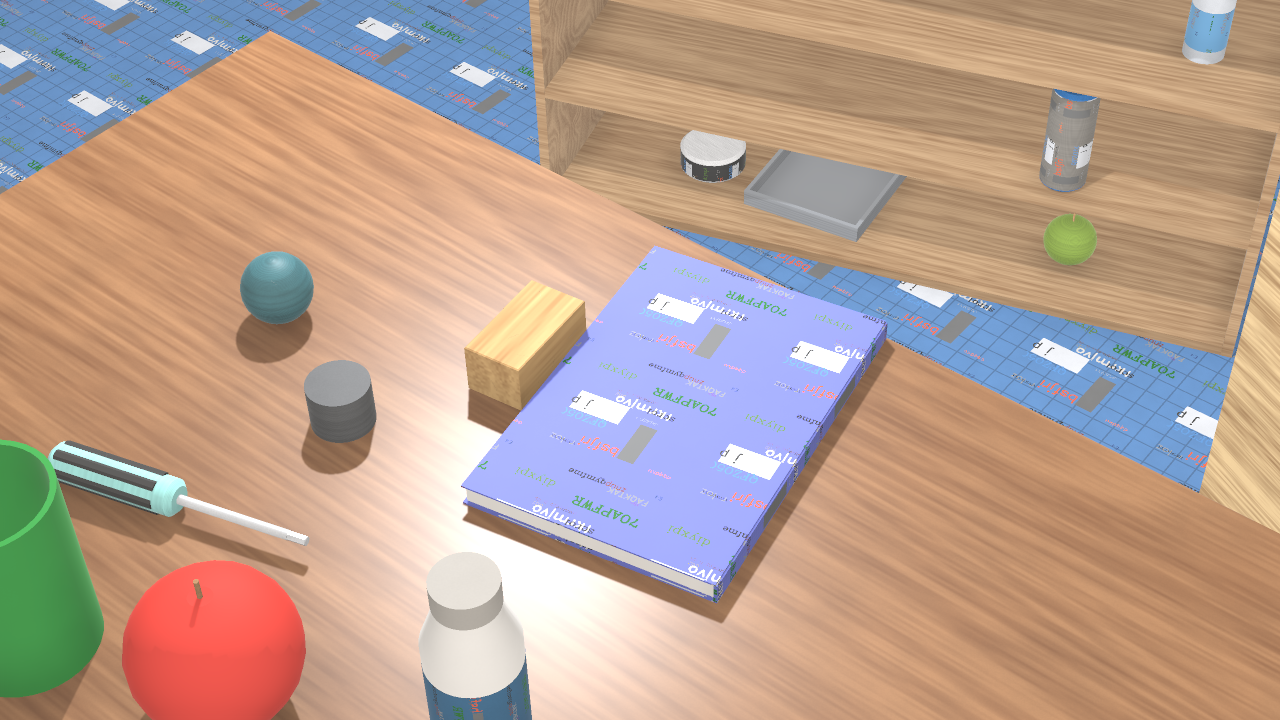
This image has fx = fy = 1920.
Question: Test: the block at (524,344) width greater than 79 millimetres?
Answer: No

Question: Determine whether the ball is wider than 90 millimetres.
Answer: No

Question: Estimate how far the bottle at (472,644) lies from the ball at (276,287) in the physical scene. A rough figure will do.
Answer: 329 millimetres

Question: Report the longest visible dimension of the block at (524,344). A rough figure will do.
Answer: 69 millimetres

